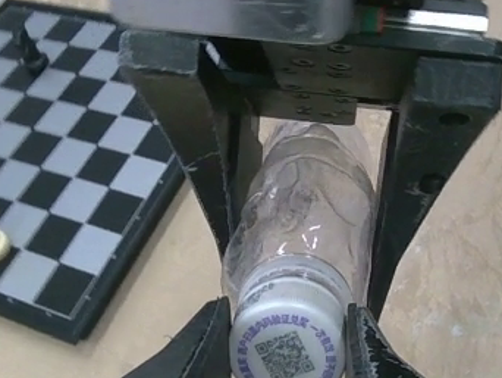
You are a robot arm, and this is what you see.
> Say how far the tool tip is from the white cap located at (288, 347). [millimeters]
Around 14 mm, I'd say.
